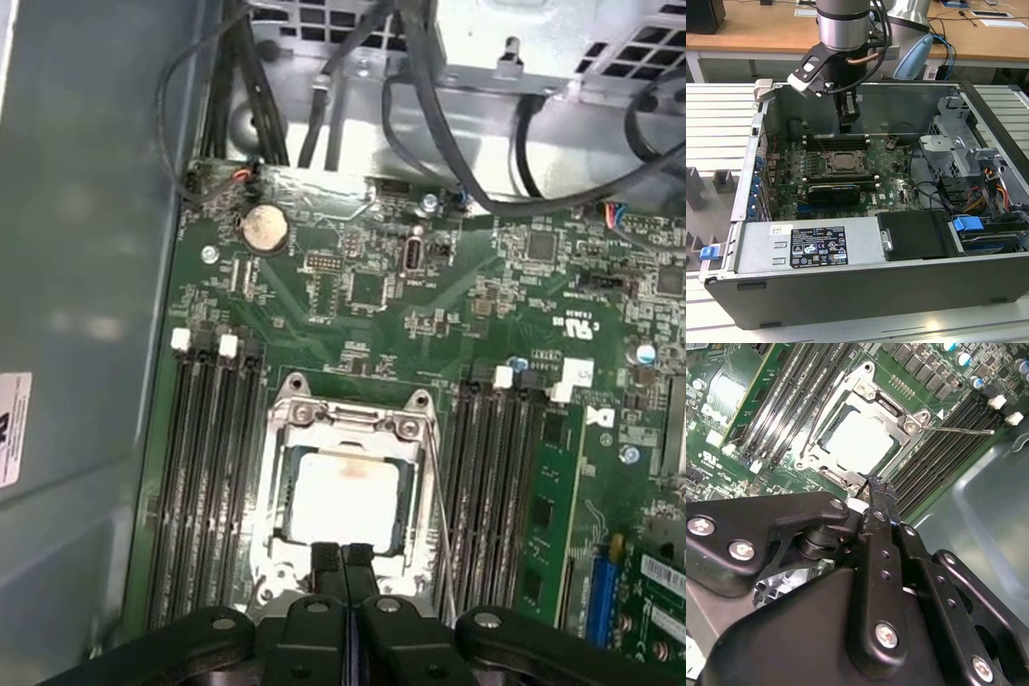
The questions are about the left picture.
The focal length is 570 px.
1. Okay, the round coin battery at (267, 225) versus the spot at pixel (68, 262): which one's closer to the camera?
spot at pixel (68, 262)
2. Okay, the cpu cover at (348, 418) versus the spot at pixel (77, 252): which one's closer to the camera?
spot at pixel (77, 252)
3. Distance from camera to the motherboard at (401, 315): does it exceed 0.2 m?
yes
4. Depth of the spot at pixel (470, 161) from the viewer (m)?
0.271
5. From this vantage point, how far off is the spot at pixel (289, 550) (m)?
0.240
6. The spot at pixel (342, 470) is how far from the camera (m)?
0.241
